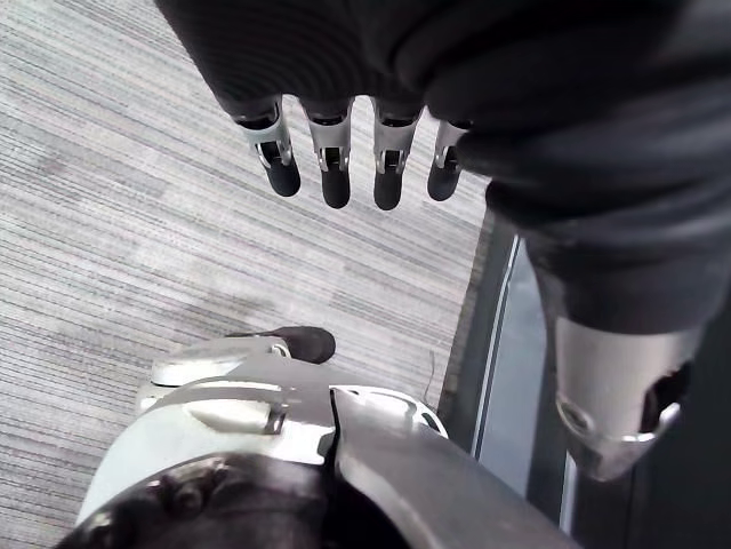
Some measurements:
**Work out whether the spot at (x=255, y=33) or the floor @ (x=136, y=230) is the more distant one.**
the floor @ (x=136, y=230)

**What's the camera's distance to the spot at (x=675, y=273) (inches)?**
2.5 inches

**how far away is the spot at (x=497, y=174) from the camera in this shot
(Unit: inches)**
2.7 inches

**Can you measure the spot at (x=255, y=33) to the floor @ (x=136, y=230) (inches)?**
22.5 inches

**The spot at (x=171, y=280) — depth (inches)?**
20.9 inches

